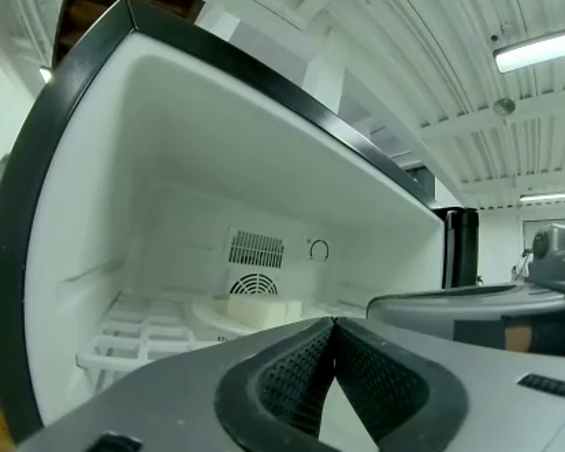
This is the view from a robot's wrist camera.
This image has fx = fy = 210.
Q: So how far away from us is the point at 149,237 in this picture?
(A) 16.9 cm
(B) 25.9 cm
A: B
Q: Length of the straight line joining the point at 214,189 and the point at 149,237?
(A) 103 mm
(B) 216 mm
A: A
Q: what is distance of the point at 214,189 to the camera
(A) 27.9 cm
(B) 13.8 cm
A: A
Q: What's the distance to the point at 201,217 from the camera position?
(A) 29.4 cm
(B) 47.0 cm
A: A
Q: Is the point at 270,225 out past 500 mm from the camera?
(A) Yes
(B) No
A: B
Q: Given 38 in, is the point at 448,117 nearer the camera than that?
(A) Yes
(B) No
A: B
